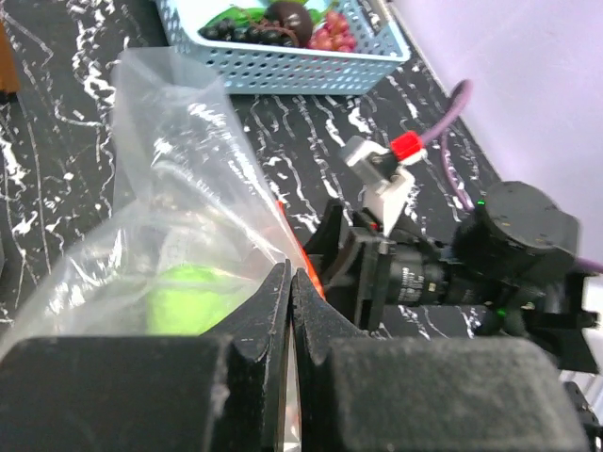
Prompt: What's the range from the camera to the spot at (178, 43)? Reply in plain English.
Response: The distance from the camera to the spot at (178, 43) comes out to 37.9cm.

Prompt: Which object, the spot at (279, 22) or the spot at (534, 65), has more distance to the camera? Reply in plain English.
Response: Ranking the spot at (279, 22) and the spot at (534, 65) by depth, the farther comes out as the spot at (534, 65).

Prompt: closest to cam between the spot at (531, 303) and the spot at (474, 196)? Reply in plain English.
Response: Of the two, the spot at (531, 303) and the spot at (474, 196), the one nearest the camera is the spot at (531, 303).

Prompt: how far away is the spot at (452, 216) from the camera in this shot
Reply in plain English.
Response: From the viewpoint of this photo, the spot at (452, 216) is 53.4cm away.

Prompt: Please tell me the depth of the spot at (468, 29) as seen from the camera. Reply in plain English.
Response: The camera is separated from the spot at (468, 29) by 64.2cm.

